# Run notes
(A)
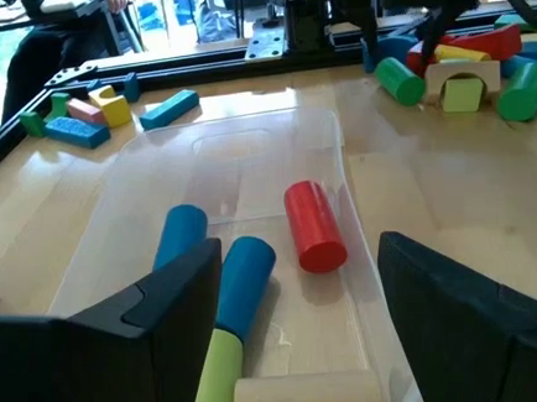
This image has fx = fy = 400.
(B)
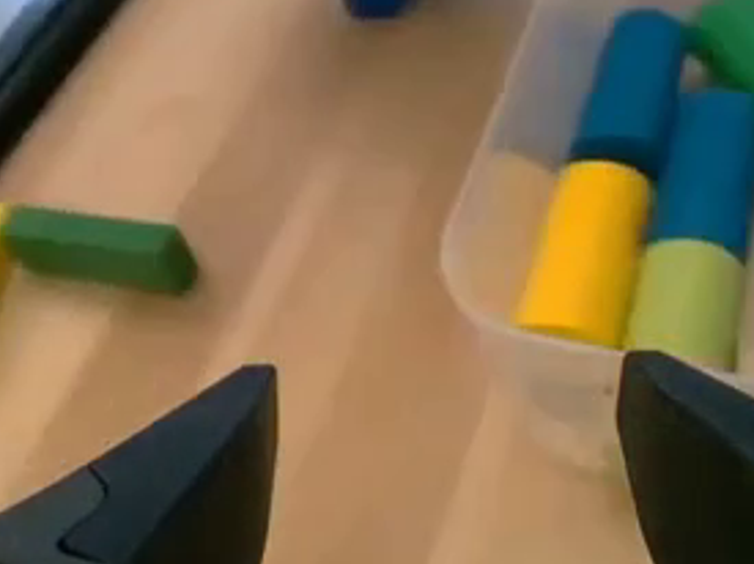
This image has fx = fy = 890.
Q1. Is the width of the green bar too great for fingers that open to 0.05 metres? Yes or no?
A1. No

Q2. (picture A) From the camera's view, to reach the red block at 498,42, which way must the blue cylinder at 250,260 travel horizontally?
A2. Right

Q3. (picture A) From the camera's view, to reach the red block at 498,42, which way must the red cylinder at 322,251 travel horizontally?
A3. Right

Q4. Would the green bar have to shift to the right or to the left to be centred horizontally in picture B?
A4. Right

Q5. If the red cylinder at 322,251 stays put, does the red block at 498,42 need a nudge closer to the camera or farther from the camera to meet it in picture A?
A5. Closer

